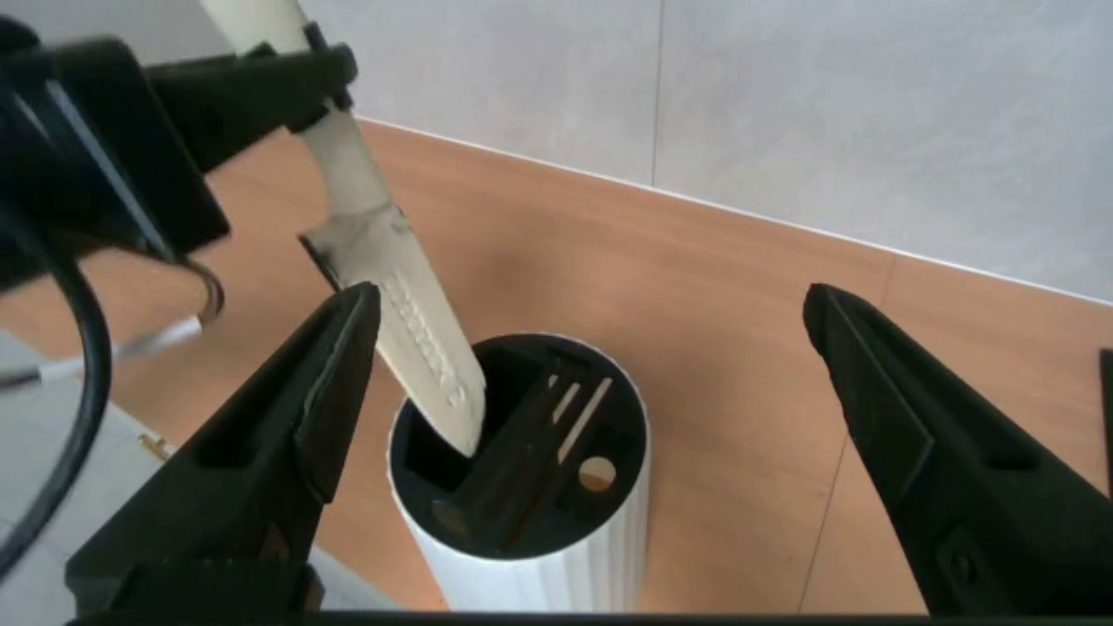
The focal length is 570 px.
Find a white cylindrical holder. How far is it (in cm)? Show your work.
Pixel: (524, 513)
Edges: (390, 472), (649, 472)
Apparent span = 649 − 390 = 259 px
Physical span ≈ 14.4 cm
Depth = focal length × physical span ÷ apparent span = 570 × 14.4 ÷ 259 = 31.7 cm
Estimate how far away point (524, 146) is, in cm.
86.0
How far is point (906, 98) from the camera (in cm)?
56.1
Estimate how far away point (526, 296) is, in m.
0.694
